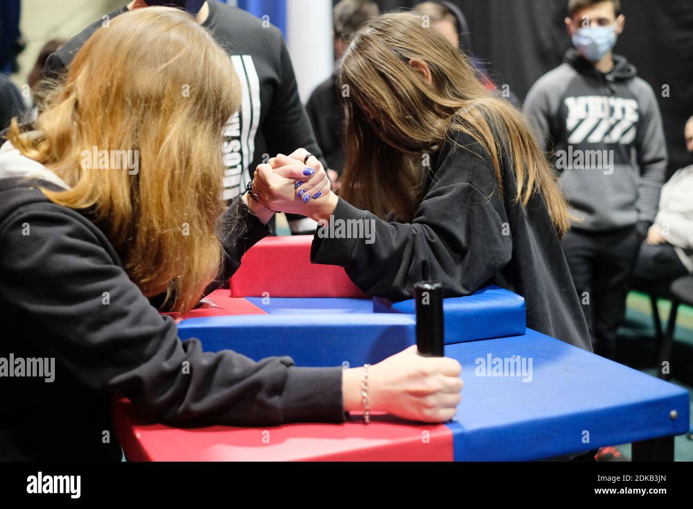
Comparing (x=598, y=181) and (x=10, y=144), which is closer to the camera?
(x=10, y=144)

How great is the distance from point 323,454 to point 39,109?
78 centimetres

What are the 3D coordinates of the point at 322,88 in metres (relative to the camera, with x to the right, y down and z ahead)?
(-0.11, -0.77, 3.24)

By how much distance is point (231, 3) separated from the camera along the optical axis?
14.0 feet

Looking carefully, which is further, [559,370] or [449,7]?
[449,7]

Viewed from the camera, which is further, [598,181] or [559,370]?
[598,181]

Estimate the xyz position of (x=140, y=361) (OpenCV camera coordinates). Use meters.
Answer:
(-0.27, 0.14, 0.93)

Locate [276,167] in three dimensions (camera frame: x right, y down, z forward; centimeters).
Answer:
(-14, -18, 143)

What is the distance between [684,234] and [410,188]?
2.10 meters

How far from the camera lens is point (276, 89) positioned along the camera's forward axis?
207 cm

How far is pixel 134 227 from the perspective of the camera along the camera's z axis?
3.35 ft

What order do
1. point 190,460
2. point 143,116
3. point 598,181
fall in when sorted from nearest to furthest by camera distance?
point 190,460 < point 143,116 < point 598,181

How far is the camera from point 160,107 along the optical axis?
103cm

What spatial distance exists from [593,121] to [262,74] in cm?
172

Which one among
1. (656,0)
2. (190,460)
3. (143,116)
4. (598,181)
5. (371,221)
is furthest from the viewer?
(656,0)

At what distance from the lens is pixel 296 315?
3.94ft

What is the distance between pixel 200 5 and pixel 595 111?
190 centimetres

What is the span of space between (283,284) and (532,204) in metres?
0.60

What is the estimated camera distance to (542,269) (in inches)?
59.1

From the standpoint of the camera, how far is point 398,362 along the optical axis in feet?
3.19

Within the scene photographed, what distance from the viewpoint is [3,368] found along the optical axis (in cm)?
100

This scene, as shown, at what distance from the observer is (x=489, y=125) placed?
58.3 inches

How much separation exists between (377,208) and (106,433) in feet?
2.99
